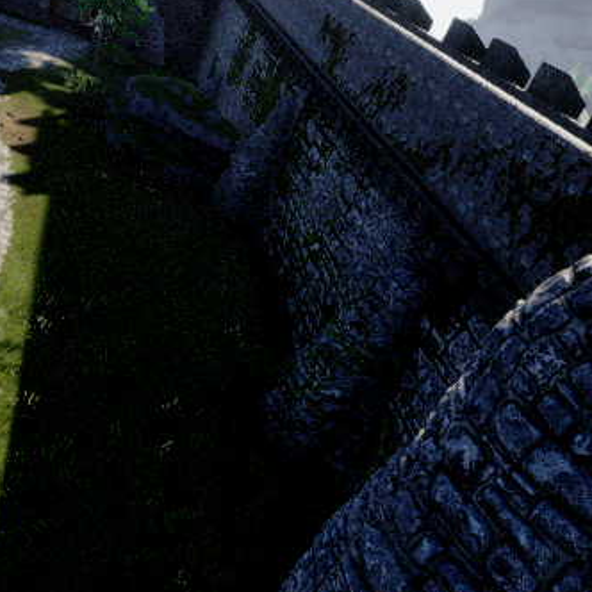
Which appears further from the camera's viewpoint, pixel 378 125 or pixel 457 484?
pixel 378 125

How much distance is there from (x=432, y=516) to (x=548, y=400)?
206 cm

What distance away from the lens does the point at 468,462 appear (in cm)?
629

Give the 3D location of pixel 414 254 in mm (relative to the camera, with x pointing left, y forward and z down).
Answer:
(-3105, 14472, -1059)

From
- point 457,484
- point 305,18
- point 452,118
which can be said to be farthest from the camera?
point 305,18

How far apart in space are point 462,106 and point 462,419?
8864 millimetres

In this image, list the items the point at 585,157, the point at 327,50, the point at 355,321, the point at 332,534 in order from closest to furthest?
the point at 332,534 → the point at 585,157 → the point at 355,321 → the point at 327,50

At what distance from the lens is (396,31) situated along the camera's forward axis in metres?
16.5

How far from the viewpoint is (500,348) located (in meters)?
6.20

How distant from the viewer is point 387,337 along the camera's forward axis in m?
14.1

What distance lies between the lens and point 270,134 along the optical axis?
24664mm

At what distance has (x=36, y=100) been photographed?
1111 inches

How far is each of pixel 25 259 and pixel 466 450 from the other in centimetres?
1573

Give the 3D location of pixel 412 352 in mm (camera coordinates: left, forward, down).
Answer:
(-2919, 13778, 1391)

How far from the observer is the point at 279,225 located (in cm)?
2350

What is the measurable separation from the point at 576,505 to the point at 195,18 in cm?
4614

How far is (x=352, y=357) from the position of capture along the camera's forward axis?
47.1 feet

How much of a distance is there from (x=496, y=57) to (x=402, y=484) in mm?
16398

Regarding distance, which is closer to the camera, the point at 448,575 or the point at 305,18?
the point at 448,575

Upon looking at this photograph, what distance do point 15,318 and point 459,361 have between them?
11.6 metres

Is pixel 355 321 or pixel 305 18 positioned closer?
pixel 355 321

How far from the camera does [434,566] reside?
6.55 meters

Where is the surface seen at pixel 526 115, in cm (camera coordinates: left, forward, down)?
(-460, 1102, -356)
